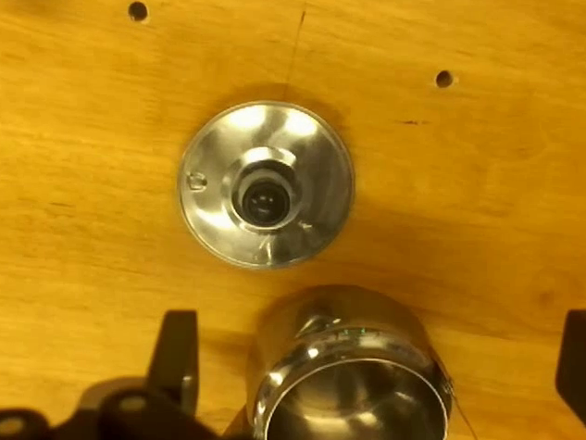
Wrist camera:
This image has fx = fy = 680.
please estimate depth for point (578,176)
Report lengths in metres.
Roughly 0.389 metres.

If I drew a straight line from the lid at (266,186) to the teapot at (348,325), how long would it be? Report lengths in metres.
Roughly 0.085 metres.

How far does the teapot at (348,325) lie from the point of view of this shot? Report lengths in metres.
Roughly 0.357 metres.

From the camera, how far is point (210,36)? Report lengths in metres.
Roughly 0.347 metres.

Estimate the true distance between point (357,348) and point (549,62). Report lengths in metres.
Roughly 0.179 metres.

